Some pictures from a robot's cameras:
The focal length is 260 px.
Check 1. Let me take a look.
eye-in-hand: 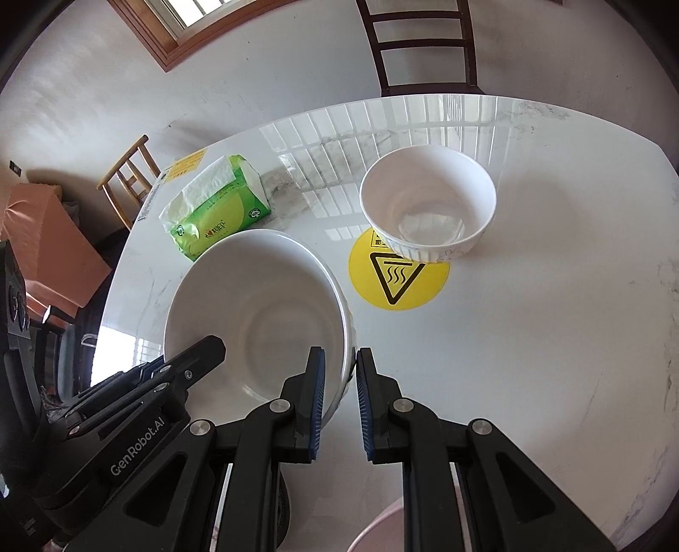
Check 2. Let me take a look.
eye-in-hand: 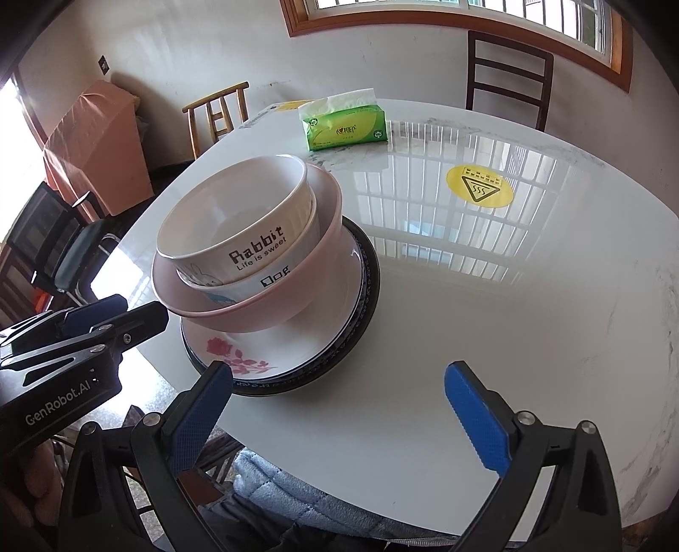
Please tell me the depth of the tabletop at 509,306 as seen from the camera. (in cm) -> 20 centimetres
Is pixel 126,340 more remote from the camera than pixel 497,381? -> no
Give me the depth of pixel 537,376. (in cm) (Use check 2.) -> 16 centimetres
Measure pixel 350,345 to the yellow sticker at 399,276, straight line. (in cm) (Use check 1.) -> 14 centimetres
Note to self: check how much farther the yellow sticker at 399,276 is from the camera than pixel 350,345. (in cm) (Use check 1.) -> 13 centimetres
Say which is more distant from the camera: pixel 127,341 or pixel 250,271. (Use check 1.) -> pixel 127,341
